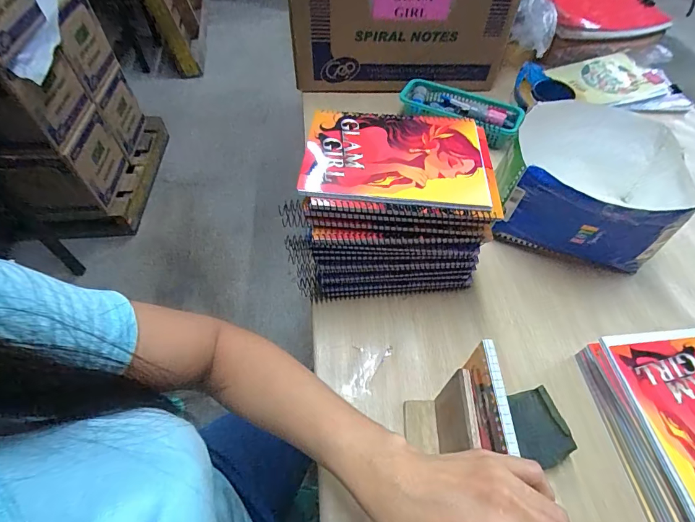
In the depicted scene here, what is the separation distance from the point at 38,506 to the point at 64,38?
183.6cm

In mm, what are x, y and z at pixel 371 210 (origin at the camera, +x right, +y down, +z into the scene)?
(25, -52, 383)

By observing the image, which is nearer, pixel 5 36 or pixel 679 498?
pixel 679 498

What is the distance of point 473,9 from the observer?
0.703 m

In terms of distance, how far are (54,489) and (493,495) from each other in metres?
0.220

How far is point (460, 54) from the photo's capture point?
0.773 m

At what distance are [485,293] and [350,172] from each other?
25.2cm

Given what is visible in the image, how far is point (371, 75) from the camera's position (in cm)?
77.9

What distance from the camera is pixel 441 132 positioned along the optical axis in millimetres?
445

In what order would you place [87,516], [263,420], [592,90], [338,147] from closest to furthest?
1. [87,516]
2. [263,420]
3. [338,147]
4. [592,90]

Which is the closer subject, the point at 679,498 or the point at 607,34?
the point at 679,498

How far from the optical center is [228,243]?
1.757 metres

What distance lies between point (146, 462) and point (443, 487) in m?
0.172

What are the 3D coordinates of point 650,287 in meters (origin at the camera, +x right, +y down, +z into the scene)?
(0.435, 0.037, 0.526)

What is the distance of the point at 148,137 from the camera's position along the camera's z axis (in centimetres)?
209.0

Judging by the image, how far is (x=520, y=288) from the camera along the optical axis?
525 millimetres

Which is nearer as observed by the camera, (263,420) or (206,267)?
(263,420)

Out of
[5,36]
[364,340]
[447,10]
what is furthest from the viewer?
[5,36]

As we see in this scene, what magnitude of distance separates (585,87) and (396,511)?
960mm

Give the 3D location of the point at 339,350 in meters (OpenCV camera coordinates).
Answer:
(-0.009, 0.108, 0.464)

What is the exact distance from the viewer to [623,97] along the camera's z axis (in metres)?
0.811

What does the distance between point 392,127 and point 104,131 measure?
1.727m

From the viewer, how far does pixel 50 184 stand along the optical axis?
1.531 meters
